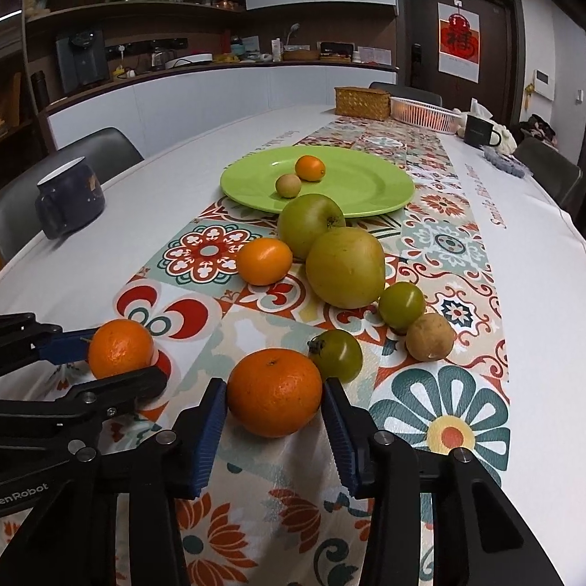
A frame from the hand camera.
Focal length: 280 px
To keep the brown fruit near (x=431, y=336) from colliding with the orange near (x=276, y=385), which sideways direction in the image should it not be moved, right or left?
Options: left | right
left
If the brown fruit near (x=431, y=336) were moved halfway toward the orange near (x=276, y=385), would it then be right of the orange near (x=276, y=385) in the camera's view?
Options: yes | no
yes
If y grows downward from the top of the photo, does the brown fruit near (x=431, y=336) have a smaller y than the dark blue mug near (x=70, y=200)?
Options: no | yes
no
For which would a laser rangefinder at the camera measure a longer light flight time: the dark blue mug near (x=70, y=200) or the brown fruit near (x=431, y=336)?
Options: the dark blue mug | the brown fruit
the dark blue mug
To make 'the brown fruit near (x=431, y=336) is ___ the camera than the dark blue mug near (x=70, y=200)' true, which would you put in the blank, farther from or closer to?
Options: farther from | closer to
closer to
